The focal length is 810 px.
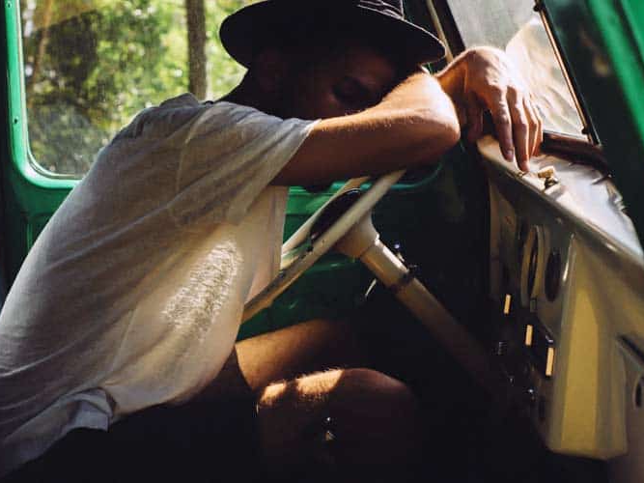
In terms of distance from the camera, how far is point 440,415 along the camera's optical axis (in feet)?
7.51

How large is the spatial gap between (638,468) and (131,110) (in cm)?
200

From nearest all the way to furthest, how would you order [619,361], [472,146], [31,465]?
[619,361] < [31,465] < [472,146]

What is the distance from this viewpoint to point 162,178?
1.63 metres

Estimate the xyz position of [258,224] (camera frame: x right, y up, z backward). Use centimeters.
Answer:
(-13, 3, -165)

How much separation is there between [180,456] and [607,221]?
0.95m

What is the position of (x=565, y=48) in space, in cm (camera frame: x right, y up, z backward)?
(25, 19, -82)

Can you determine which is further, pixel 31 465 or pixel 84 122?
pixel 84 122

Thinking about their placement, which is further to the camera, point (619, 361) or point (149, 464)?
point (149, 464)

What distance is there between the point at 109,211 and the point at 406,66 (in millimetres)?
788

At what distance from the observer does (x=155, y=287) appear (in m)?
1.66

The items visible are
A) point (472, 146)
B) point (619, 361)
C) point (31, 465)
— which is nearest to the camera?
point (619, 361)

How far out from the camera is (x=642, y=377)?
1149 millimetres

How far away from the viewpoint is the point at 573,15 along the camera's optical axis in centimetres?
77

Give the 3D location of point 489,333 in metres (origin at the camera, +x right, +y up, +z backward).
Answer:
(0.50, -0.27, -2.40)

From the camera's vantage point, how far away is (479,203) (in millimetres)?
2628

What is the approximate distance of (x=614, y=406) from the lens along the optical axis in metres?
1.33

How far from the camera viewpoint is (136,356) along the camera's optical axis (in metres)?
1.65

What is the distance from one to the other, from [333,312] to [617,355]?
56.1 inches

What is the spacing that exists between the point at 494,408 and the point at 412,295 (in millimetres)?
342

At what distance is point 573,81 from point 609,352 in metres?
0.64

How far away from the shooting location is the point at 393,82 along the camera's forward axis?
1.88 metres

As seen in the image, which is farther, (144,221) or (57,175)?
(57,175)
